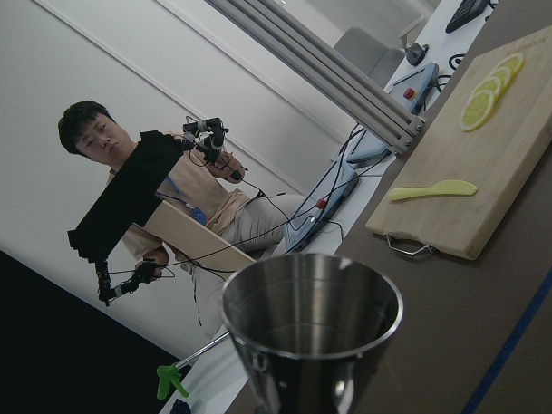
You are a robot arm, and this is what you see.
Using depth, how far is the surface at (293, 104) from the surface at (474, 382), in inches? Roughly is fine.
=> Straight line: 97in.
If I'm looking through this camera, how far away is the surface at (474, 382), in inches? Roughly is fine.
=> Looks like 13in.
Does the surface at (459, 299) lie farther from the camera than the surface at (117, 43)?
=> no
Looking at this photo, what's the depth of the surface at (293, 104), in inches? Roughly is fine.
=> Around 106in.
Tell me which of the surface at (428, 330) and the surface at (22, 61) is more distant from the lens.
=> The surface at (22, 61), by depth.
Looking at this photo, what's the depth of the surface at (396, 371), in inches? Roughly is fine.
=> It's 17in away.
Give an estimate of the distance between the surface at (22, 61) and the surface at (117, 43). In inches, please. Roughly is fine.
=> Roughly 20in.
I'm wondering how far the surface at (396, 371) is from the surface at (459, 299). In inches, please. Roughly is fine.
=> Best guess: 4in.
